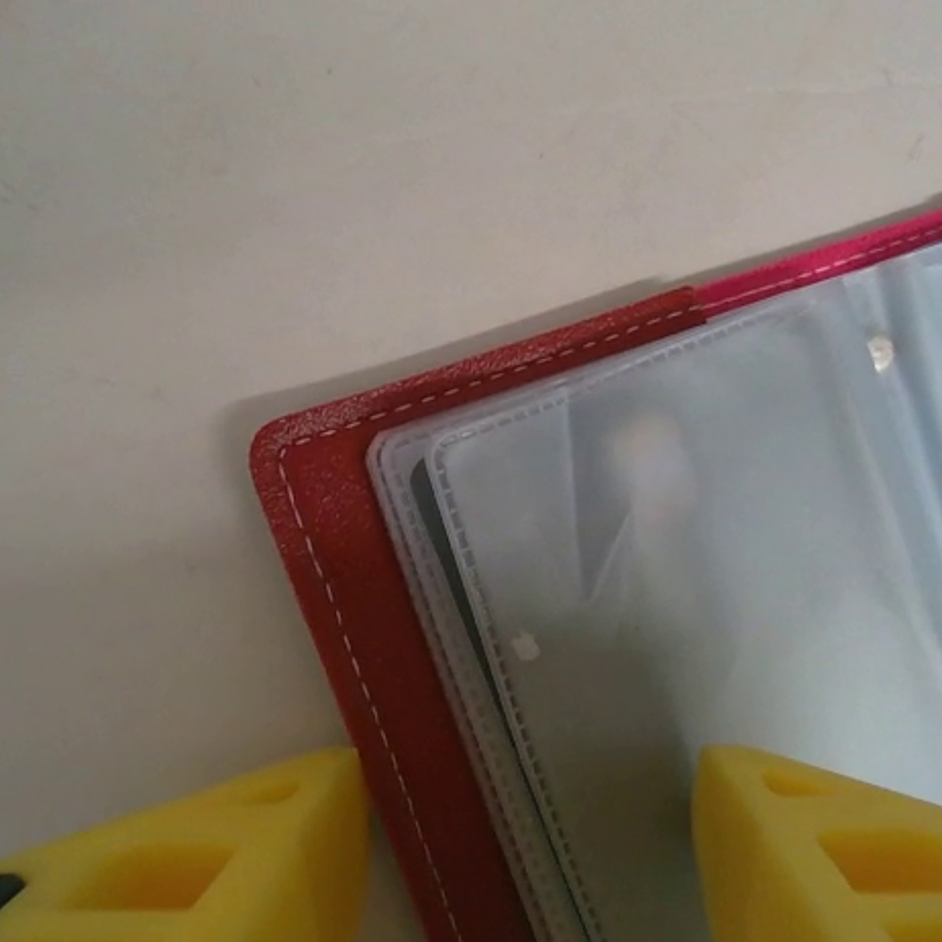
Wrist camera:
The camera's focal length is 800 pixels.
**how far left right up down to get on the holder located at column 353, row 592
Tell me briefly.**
Approximately 21 millimetres to the left and 19 millimetres up.

